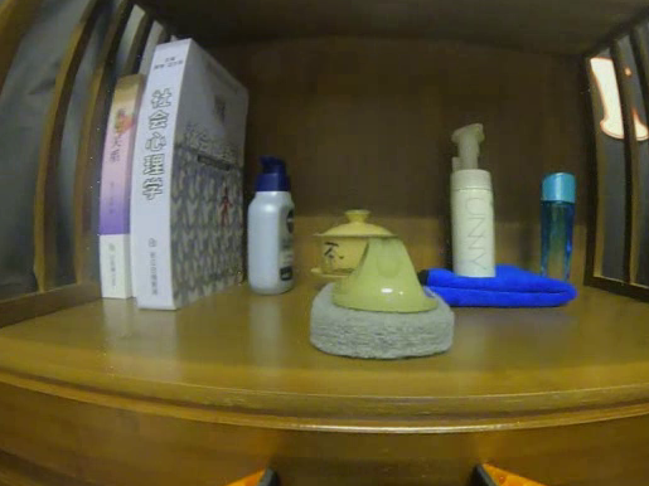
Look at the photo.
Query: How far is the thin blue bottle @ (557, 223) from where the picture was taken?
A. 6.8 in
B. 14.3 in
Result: B
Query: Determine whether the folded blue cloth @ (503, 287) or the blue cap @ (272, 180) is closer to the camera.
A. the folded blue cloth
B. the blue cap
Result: A
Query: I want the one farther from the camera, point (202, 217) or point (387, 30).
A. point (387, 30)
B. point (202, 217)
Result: A
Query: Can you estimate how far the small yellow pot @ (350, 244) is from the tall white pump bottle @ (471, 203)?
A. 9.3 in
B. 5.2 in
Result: B
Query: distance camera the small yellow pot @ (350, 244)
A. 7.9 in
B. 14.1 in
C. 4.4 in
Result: B
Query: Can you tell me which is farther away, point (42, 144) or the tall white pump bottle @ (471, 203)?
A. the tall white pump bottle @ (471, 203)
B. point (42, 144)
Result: A
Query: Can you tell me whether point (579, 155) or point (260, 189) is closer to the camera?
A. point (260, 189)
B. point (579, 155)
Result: A
